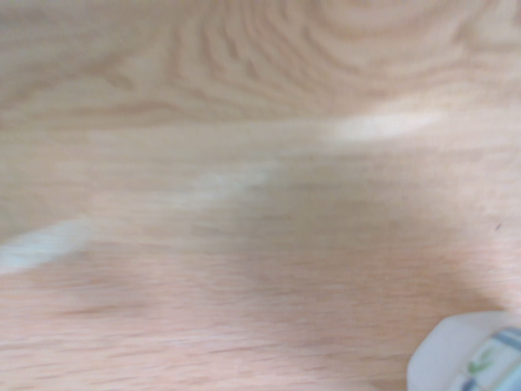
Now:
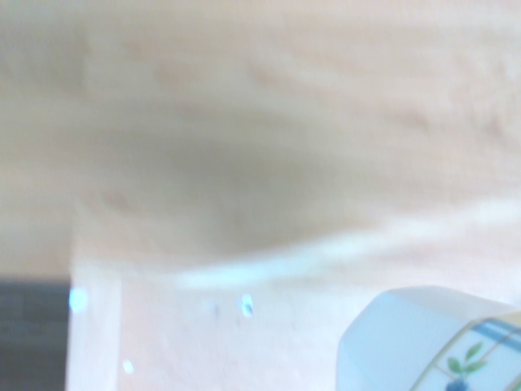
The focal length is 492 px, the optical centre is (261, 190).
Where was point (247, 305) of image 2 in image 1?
out of view
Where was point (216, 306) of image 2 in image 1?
out of view
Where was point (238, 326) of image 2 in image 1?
out of view
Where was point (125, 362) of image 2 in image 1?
out of view
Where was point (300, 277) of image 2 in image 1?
out of view
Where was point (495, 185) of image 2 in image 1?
out of view
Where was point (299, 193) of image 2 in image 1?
out of view
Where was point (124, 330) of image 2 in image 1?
out of view
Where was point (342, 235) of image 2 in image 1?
out of view
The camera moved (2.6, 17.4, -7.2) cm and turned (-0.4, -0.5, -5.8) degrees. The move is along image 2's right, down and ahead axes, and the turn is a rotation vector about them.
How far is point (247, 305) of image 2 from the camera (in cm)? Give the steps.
In image 1: out of view, so can't triangulate
Estimated depth ~ 44.4 cm
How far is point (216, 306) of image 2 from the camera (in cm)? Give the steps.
In image 1: out of view, so can't triangulate
Estimated depth ~ 44.3 cm
